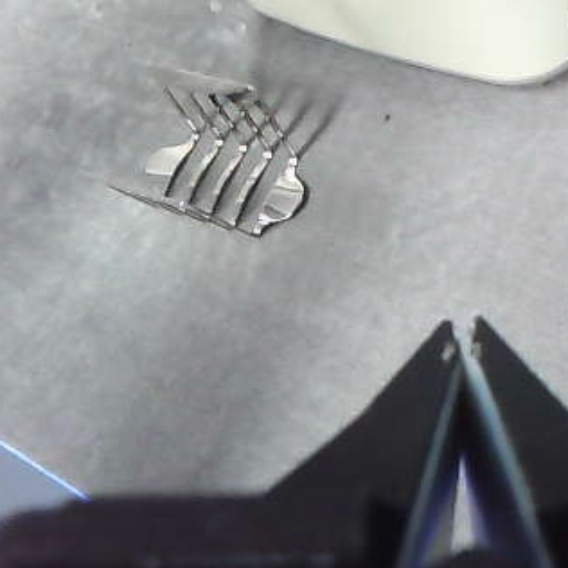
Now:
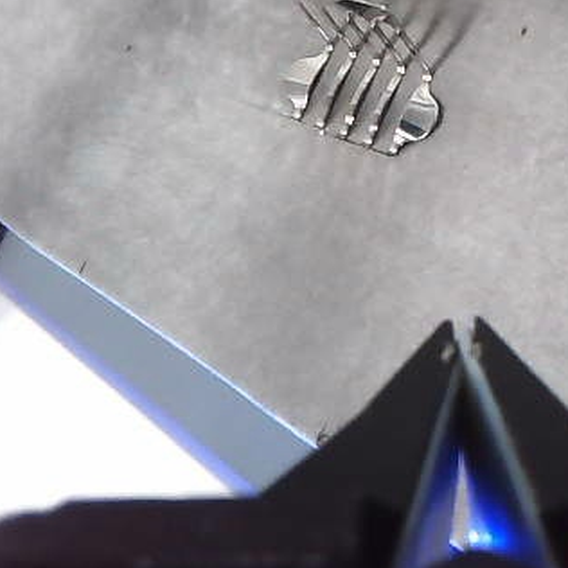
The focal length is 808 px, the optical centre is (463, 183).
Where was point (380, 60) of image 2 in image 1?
[247, 146]
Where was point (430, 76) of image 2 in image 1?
[296, 160]
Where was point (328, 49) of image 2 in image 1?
[193, 138]
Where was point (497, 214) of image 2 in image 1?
[360, 288]
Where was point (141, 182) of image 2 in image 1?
out of view
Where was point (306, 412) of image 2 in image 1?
hidden
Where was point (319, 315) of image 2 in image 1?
[170, 403]
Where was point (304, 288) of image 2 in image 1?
[155, 376]
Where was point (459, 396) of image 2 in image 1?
on the gripper
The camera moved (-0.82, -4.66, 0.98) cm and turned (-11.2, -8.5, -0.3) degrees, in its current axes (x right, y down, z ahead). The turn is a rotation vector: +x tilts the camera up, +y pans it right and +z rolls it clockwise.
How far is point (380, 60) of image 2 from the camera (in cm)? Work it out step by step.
Same point in image 1: (247, 146)
Lens distortion: small
With the camera's turn undone = (247, 146) rotated by (11.2, 8.5, 0.3) degrees = (368, -14)
Parallax in y = -14 - 60 = -74 px
Pixels from centre = -14 - 183 = -197 px
Depth = (focal length · move down - pixels from centre · move ahead) / parallax = (808 · (-4.66) - (-197) · 0.98) / (-74) = (-3765.28 - (-193.06)) / (-74) = -3572.22 / (-74) = 48.3 cm
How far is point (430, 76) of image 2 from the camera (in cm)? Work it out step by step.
Same point in image 1: (296, 160)
Lens distortion: small
With the camera's turn undone = (296, 160) rotated by (11.2, 8.5, 0.3) degrees = (416, 0)
Parallax in y = 0 - 76 = -76 px
Pixels from centre = 0 - 183 = -183 px
Depth = (focal length · move down - pixels from centre · move ahead) / parallax = (808 · (-4.66) - (-183) · 0.98) / (-76) = (-3765.28 - (-179.34)) / (-76) = -3585.94 / (-76) = 47.2 cm
